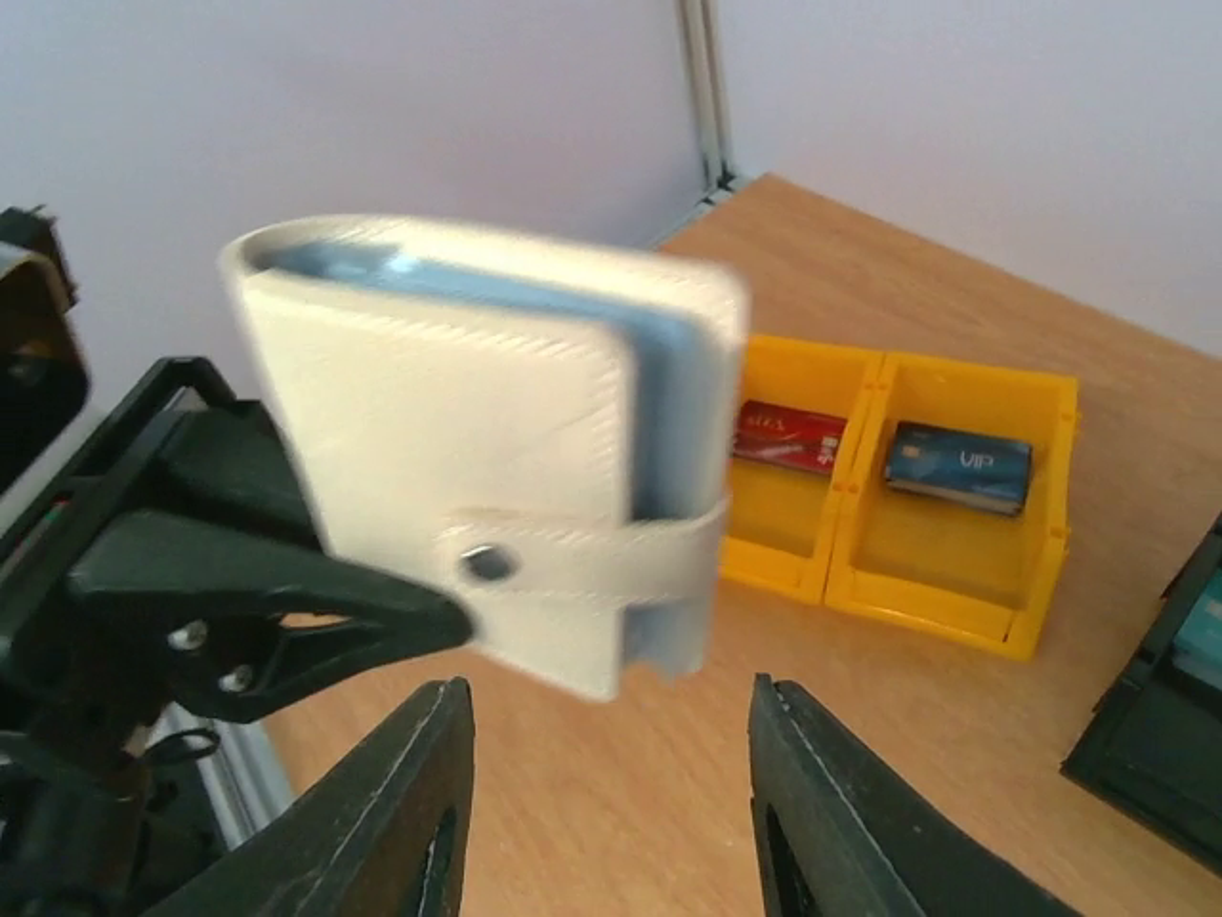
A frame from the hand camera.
Which has the shorter real-world length, the yellow bin seen at <930, 564> or the card holder seen at <468, 434>?
Answer: card holder
Which way along the image's horizontal axis does the yellow bin seen at <930, 564> need to go to meet the card holder seen at <468, 434>? Reply with left or right.
Answer: left
So to get the yellow bin seen at <930, 564> to the card holder seen at <468, 434>, are we moving it closer to the camera or farther from the camera?
Answer: closer
